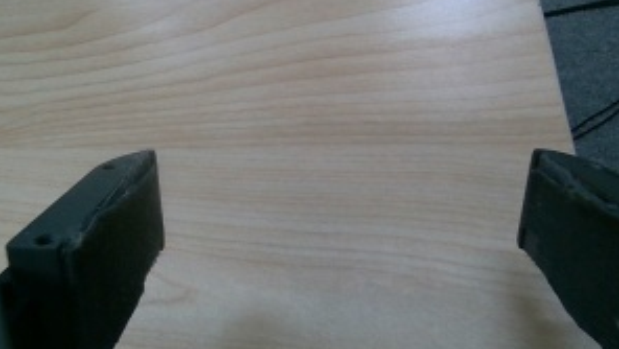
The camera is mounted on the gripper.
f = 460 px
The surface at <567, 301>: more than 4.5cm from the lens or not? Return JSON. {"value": true}
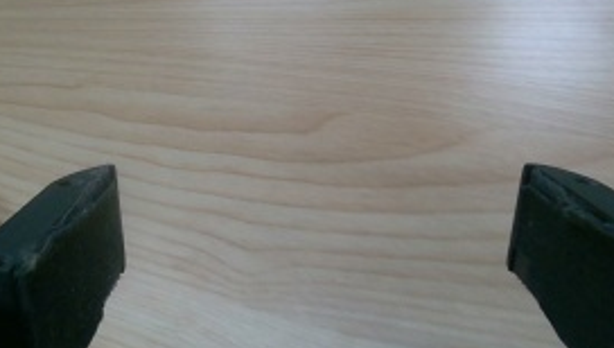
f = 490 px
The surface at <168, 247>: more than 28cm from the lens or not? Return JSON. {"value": false}
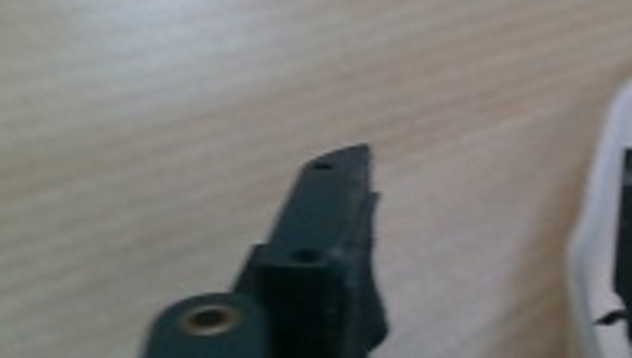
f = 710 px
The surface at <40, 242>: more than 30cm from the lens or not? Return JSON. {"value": false}
